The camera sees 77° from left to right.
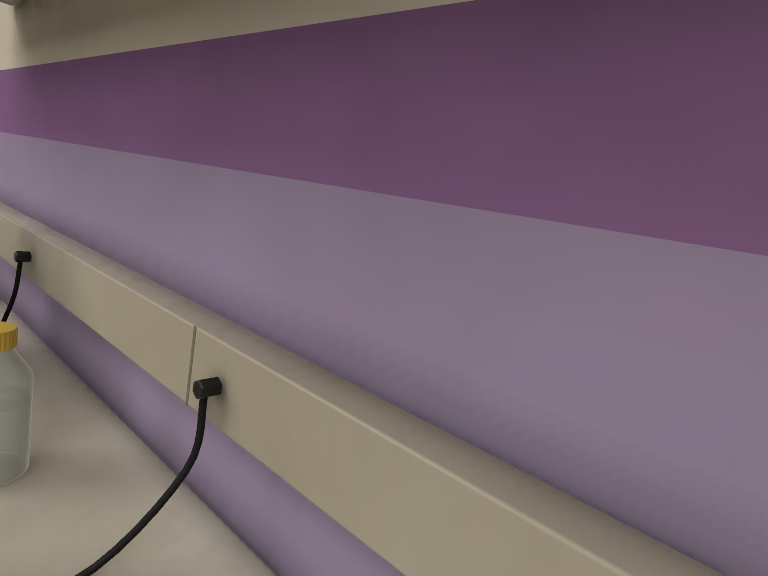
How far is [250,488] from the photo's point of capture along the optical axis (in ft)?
1.579

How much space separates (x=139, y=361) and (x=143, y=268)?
14.5cm

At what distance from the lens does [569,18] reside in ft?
0.897

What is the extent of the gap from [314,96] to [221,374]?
25.4cm

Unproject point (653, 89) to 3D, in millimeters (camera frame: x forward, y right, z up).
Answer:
(247, 138, 101)

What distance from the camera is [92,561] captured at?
430 mm

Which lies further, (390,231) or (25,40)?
(25,40)

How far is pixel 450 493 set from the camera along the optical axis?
27.7 cm

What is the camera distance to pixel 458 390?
0.325 metres

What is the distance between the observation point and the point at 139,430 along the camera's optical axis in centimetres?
64.2

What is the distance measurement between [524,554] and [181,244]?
18.72 inches

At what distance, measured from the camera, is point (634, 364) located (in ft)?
0.838

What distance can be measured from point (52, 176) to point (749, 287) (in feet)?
3.258

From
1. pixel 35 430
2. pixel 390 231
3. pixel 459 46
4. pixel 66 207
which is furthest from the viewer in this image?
pixel 66 207

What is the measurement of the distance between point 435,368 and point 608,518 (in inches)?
5.23

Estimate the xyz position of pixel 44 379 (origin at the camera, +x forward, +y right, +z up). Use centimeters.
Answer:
(74.5, -52.2, -14.1)

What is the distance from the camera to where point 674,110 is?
0.792 feet

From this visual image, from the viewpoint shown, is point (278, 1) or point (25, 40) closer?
point (278, 1)

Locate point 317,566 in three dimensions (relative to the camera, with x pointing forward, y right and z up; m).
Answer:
(0.419, -0.058, -0.241)

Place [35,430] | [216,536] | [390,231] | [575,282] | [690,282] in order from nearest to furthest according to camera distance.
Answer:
[690,282] < [575,282] < [390,231] < [216,536] < [35,430]

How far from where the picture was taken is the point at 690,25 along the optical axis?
236 mm

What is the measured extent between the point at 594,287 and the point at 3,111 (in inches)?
50.21

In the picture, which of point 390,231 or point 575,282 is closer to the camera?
point 575,282
